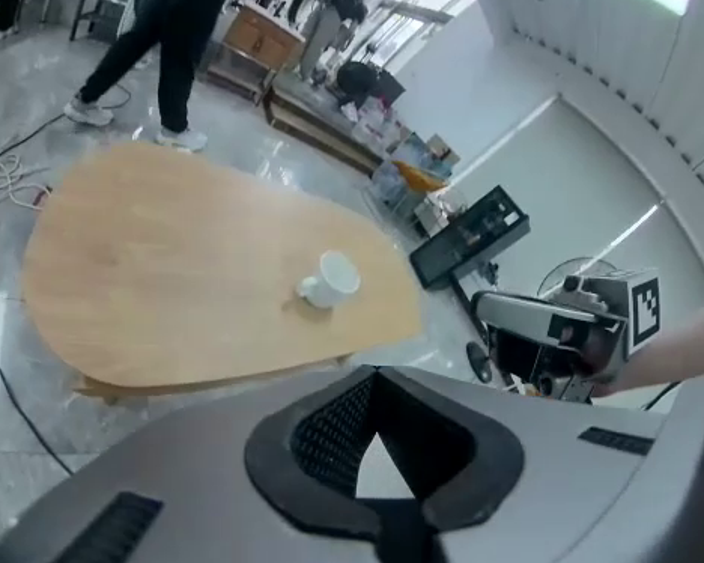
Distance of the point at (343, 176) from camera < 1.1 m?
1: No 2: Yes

1

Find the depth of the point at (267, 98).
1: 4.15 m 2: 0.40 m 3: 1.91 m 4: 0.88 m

3

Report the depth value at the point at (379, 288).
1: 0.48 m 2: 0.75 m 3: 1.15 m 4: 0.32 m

2

